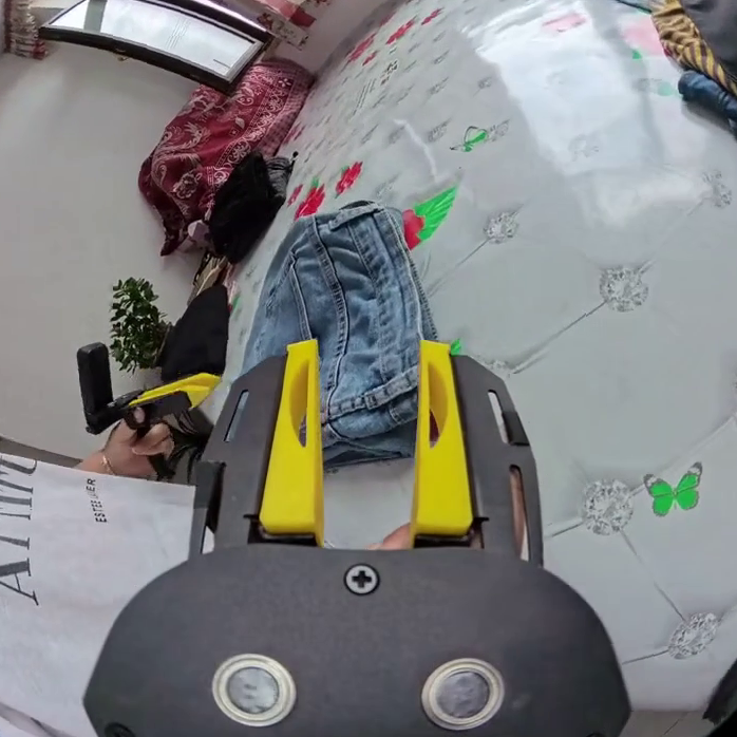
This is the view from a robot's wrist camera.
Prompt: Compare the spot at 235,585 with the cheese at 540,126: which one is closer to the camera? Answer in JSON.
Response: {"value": null}

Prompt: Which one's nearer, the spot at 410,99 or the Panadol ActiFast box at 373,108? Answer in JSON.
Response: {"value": null}

